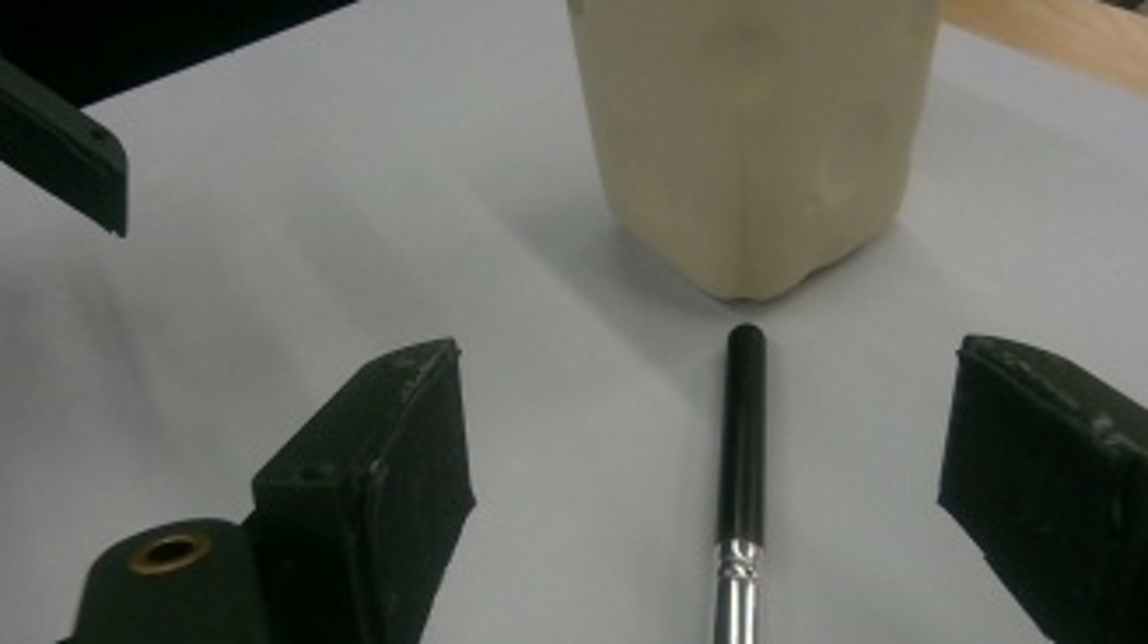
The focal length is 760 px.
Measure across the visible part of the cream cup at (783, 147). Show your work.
Physical size ≈ 9.4 cm
Edges: (596, 147), (911, 147)
Apparent size = 911 − 596 = 315 px
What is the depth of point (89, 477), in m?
0.23
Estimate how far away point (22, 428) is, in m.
0.24
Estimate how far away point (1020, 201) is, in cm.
26.1
